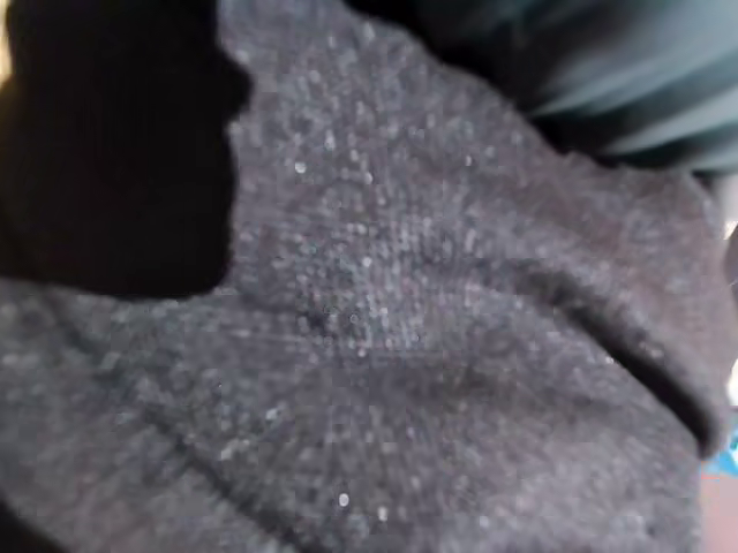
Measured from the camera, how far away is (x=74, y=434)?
6.5 centimetres

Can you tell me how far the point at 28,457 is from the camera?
0.062m

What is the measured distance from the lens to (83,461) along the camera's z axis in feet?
0.209

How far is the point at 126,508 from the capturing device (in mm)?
62
